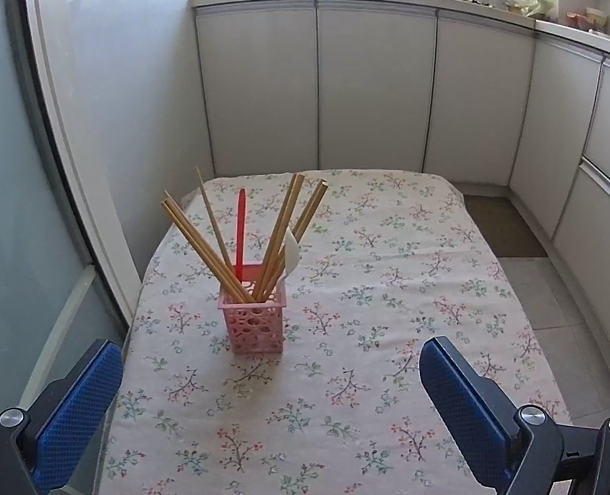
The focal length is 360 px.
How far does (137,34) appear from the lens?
650 mm

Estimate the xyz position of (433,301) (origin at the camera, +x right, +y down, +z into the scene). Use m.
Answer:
(0.204, 0.085, 0.536)

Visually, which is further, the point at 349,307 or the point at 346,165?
the point at 346,165

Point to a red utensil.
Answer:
(239, 229)

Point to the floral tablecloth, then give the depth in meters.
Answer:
[328, 410], 0.400 meters

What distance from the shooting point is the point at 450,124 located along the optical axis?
119.2cm

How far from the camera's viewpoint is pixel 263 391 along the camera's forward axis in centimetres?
41.9

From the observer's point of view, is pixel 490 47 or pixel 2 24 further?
pixel 490 47

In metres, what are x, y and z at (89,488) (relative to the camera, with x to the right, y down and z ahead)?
(-0.253, 0.301, 0.303)

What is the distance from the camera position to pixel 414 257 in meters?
0.62

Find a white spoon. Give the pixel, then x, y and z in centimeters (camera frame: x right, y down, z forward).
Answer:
(290, 256), at (-1.5, 1.0, 37.7)

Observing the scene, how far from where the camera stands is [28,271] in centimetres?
28.4

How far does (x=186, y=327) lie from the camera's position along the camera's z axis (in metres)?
0.49

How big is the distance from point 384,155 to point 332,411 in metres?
1.07

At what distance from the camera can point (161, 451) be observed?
34.1cm

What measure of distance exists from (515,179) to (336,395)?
1.28m

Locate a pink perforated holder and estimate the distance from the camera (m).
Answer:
(252, 318), 0.416 m

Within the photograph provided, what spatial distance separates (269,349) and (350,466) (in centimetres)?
18.9

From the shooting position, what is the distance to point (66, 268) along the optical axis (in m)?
0.36

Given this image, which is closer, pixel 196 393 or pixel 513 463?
pixel 513 463

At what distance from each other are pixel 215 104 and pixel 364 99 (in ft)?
1.74
